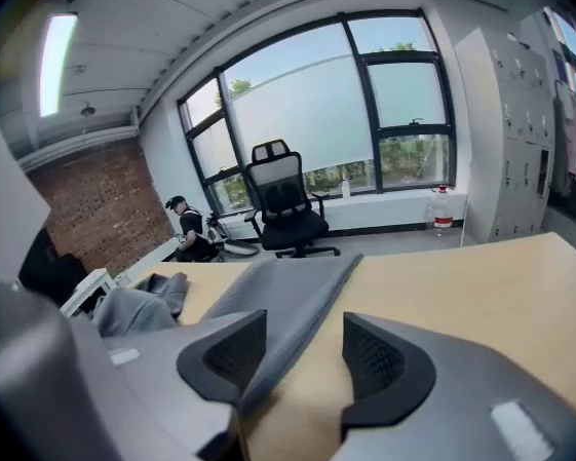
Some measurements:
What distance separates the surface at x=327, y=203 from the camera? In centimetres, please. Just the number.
165.8

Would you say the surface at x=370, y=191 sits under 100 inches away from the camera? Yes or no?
yes

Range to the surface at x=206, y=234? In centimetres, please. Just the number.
165.8

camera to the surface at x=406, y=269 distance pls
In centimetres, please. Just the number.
14.5

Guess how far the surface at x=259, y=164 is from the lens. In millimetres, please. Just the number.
1333

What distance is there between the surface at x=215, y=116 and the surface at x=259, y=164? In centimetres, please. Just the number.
133.1

